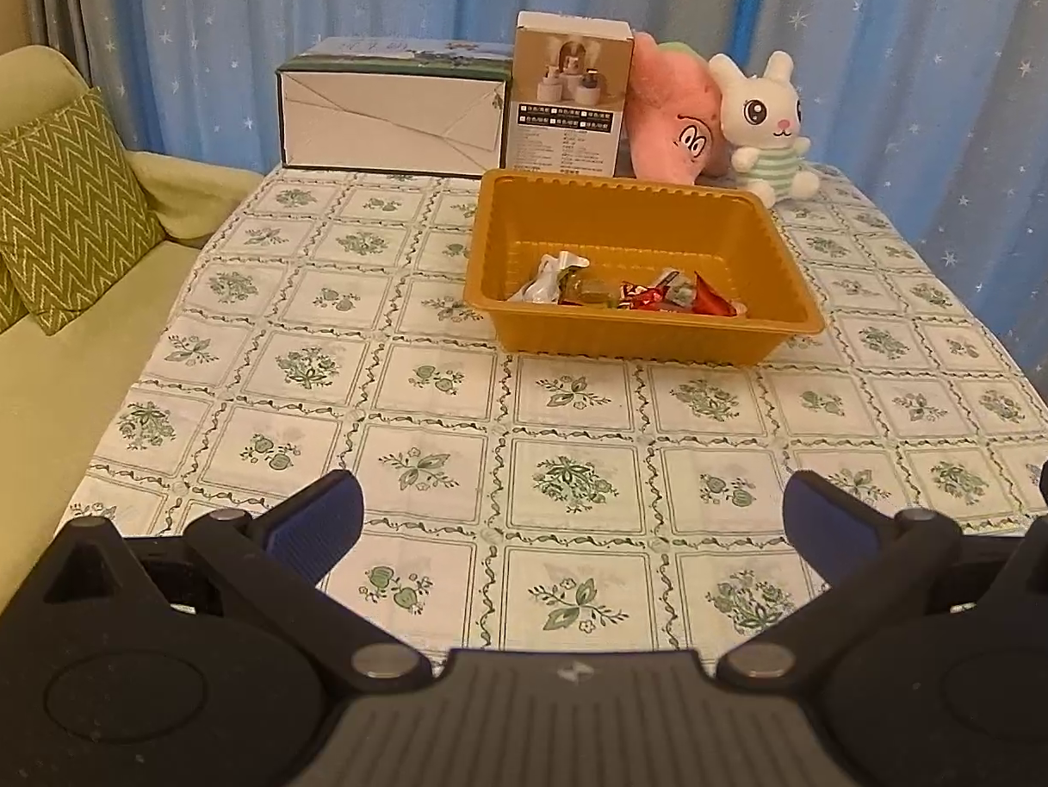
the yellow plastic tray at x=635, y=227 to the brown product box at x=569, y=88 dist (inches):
8.0
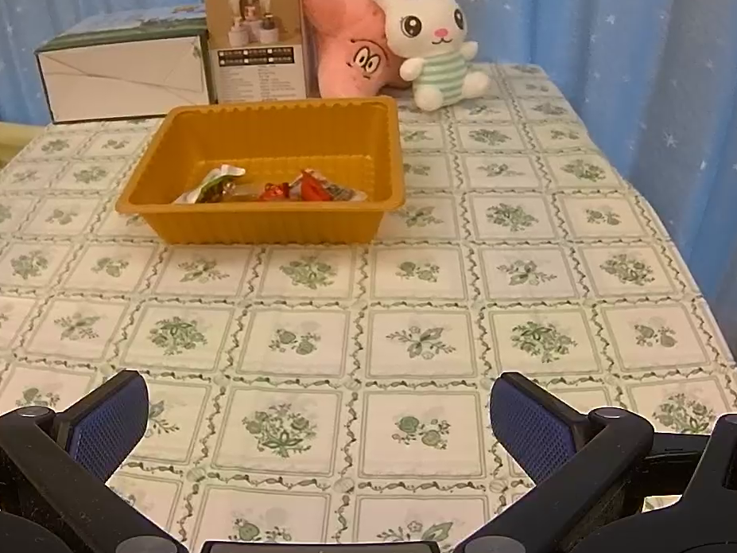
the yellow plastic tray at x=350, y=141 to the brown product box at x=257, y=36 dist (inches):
9.1
